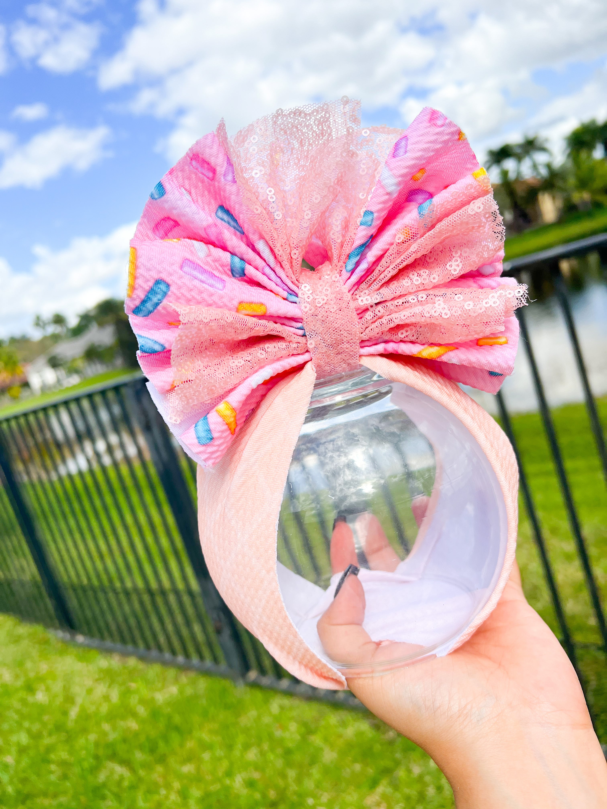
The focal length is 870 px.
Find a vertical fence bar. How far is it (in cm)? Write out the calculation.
Position in the image: (188, 523)
Endpoints: (137, 383), (241, 674)
Span in the image = √((241 − 137)² + (674 − 383)²) = 309 px
Real span ≈ 125.1 cm
Depth = focal length × real span ÷ span in the image = 870 × 125.1 ÷ 309 = 352.2 cm
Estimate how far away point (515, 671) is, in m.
1.614
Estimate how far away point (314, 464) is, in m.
1.488
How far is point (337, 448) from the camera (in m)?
1.477
